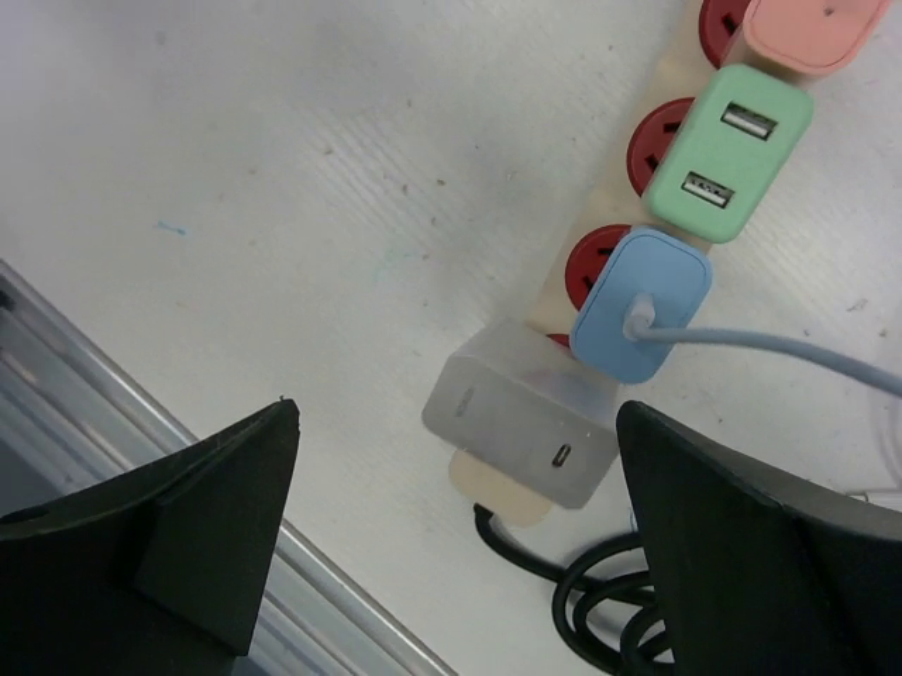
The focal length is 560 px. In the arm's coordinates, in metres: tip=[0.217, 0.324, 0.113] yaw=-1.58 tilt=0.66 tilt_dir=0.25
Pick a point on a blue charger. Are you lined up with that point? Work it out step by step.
Blue charger: pixel (653, 264)
Going straight down, the gripper lands at: (465, 400)
Offset right in the picture ≈ 0.051 m
Offset up in the picture ≈ 0.038 m
Picture right, in the arm's axes = (cos(yaw), sin(yaw)) = (cos(-1.58), sin(-1.58)) = (-0.009, -1.000)
Picture up, in the arm's axes = (-sin(yaw), cos(yaw)) = (1.000, -0.009)
Move = offset right × picture right + offset up × picture up = 0.051 × (-0.009, -1.000) + 0.038 × (1.000, -0.009) = (0.038, -0.051) m
Goal = tip + move = (0.217, 0.324) + (0.038, -0.051) = (0.255, 0.273) m
Length of the move = √(0.038² + (-0.051)²) = 0.064 m
Lined up (within 0.02 m)? 0.064 ≥ 0.02, so no
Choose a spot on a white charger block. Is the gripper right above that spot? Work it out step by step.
White charger block: pixel (527, 409)
Going straight down, the gripper lands at: (465, 400)
Offset right in the picture ≈ 0.018 m
Offset up in the picture ≈ -0.002 m
Picture right, in the arm's axes = (cos(yaw), sin(yaw)) = (cos(-1.58), sin(-1.58)) = (-0.009, -1.000)
Picture up, in the arm's axes = (-sin(yaw), cos(yaw)) = (1.000, -0.009)
Move = offset right × picture right + offset up × picture up = 0.018 × (-0.009, -1.000) + (-0.002) × (1.000, -0.009) = (-0.002, -0.018) m
Goal = tip + move = (0.217, 0.324) + (-0.002, -0.018) = (0.215, 0.306) m
Length of the move = √((-0.002)² + (-0.018)²) = 0.018 m
Lined up (within 0.02 m)? 0.018 < 0.02, so yes
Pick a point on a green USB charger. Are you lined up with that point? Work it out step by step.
Green USB charger: pixel (740, 130)
Going straight down, the gripper lands at: (465, 400)
Offset right in the picture ≈ 0.068 m
Offset up in the picture ≈ 0.073 m
Picture right, in the arm's axes = (cos(yaw), sin(yaw)) = (cos(-1.58), sin(-1.58)) = (-0.009, -1.000)
Picture up, in the arm's axes = (-sin(yaw), cos(yaw)) = (1.000, -0.009)
Move = offset right × picture right + offset up × picture up = 0.068 × (-0.009, -1.000) + 0.073 × (1.000, -0.009) = (0.072, -0.069) m
Goal = tip + move = (0.217, 0.324) + (0.072, -0.069) = (0.289, 0.255) m
Length of the move = √(0.072² + (-0.069)²) = 0.100 m
Lined up (within 0.02 m)? 0.100 ≥ 0.02, so no
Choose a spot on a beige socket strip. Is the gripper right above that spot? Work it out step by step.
Beige socket strip: pixel (684, 71)
Going straight down, the gripper lands at: (465, 400)
Offset right in the picture ≈ 0.062 m
Offset up in the picture ≈ 0.098 m
Picture right, in the arm's axes = (cos(yaw), sin(yaw)) = (cos(-1.58), sin(-1.58)) = (-0.009, -1.000)
Picture up, in the arm's axes = (-sin(yaw), cos(yaw)) = (1.000, -0.009)
Move = offset right × picture right + offset up × picture up = 0.062 × (-0.009, -1.000) + 0.098 × (1.000, -0.009) = (0.097, -0.063) m
Goal = tip + move = (0.217, 0.324) + (0.097, -0.063) = (0.314, 0.261) m
Length of the move = √(0.097² + (-0.063)²) = 0.116 m
Lined up (within 0.02 m)? 0.116 ≥ 0.02, so no
